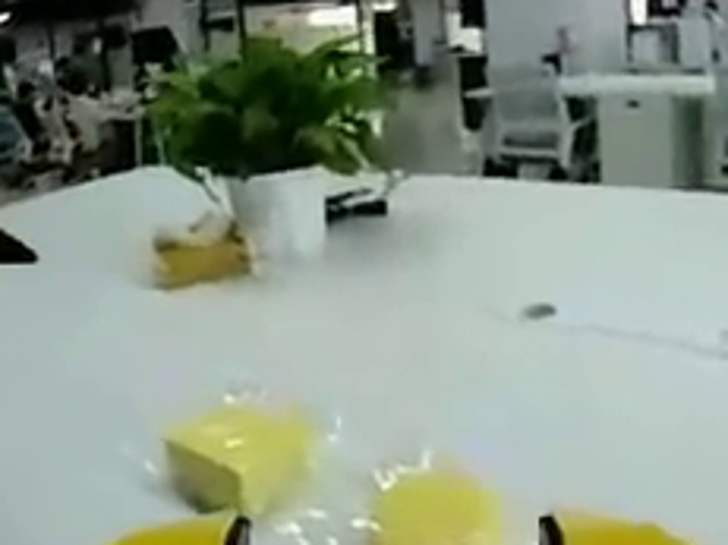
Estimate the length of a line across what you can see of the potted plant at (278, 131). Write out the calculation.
True size ≈ 27.7 cm
Edge pixels: (224, 181), (364, 54)
Size in the image = √((364 - 224)² + (181 - 54)²) = 189 px
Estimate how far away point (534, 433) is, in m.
0.48
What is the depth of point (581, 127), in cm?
352.7
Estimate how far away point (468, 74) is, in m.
5.59
